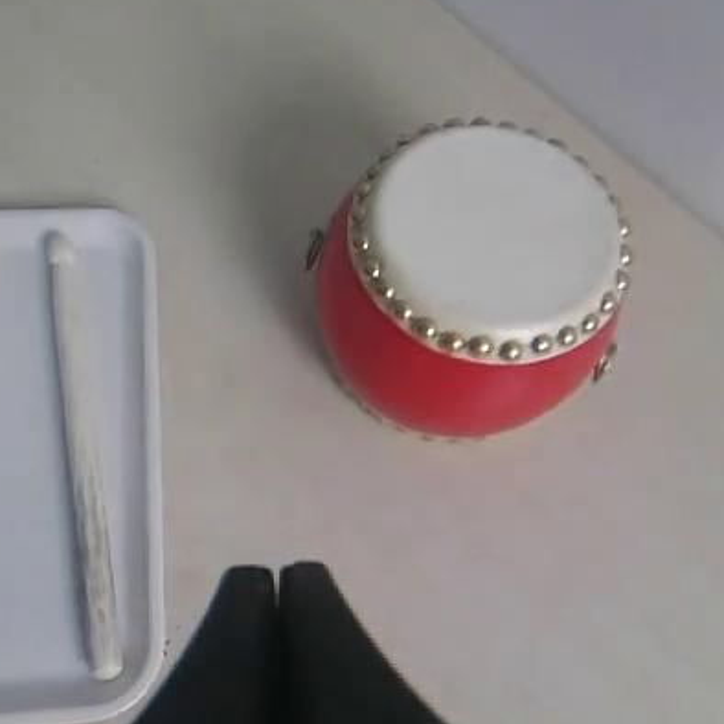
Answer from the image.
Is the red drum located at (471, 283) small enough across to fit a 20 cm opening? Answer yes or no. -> Yes.
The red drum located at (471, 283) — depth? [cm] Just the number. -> 37.1
